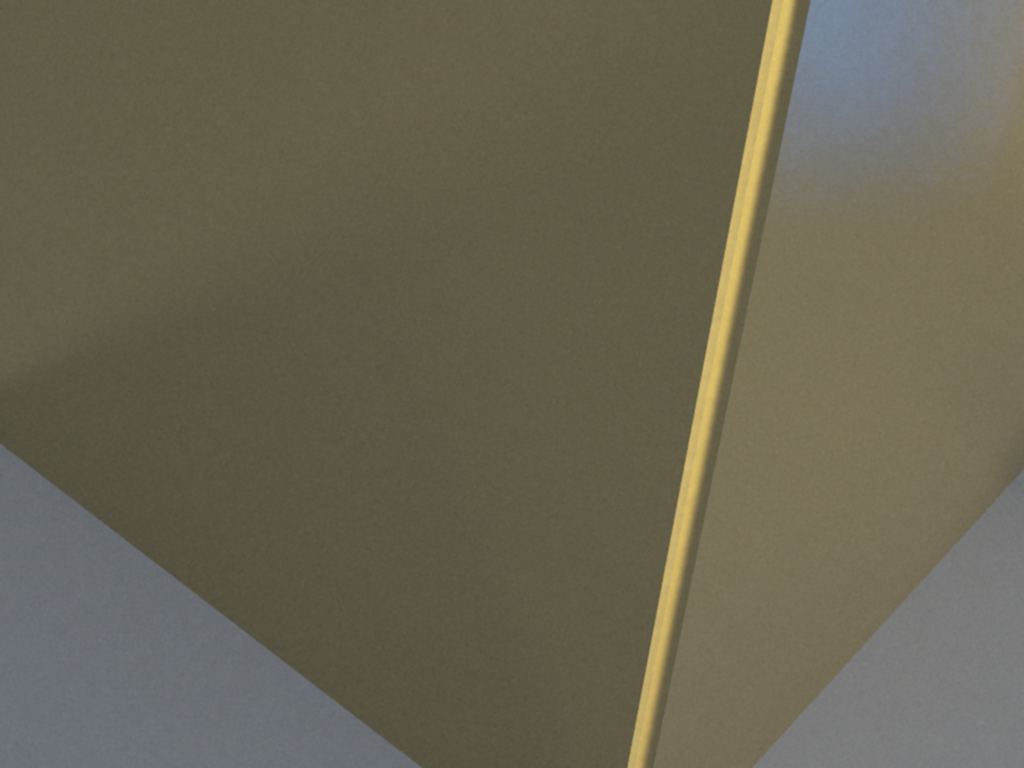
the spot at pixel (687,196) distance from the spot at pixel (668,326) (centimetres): 3
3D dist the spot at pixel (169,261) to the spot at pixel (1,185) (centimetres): 7
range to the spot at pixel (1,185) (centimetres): 55
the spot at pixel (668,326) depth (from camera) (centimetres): 40
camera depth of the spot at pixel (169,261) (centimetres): 52
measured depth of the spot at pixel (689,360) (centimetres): 40
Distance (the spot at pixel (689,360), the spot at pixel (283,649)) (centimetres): 23
